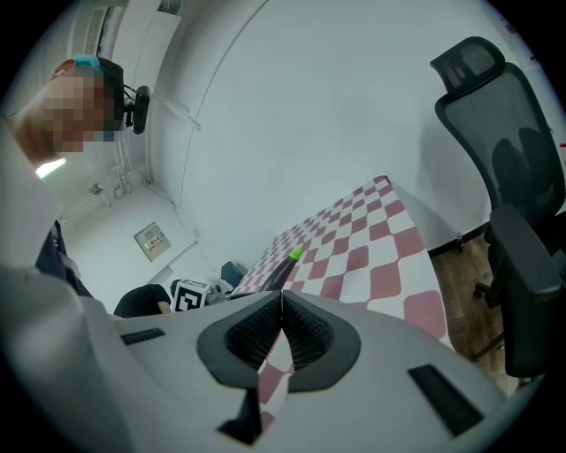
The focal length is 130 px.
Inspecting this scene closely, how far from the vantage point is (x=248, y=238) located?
1.520m

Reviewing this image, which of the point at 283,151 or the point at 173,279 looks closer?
the point at 283,151

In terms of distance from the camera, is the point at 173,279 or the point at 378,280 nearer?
the point at 378,280

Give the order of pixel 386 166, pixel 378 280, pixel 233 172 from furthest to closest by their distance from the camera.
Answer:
1. pixel 233 172
2. pixel 386 166
3. pixel 378 280

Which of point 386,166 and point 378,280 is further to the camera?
point 386,166

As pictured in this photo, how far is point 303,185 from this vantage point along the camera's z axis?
88.9cm

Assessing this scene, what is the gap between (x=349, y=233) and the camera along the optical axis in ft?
1.522

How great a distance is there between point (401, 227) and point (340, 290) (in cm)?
23.3

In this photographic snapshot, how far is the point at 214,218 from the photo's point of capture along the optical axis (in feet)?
5.324

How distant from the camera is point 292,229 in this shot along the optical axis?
3.598 feet

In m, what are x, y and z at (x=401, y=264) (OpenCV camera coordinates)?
(0.248, 0.084, 0.221)

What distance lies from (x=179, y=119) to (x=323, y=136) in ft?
5.056

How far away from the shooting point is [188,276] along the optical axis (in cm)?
193.0

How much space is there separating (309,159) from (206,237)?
204.7 cm

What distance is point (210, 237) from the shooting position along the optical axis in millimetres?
2002

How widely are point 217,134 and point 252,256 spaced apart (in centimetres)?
141.2

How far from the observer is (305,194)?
920 millimetres

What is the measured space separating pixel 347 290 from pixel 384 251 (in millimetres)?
134

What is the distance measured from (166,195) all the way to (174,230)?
2.337 ft

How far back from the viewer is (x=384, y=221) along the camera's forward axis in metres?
0.363

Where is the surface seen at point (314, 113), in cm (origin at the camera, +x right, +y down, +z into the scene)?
(17.5, -62.3, 61.1)

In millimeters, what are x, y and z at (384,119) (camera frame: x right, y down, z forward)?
(510, -535, 469)

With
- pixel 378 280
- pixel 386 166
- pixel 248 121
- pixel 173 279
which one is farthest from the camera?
pixel 173 279
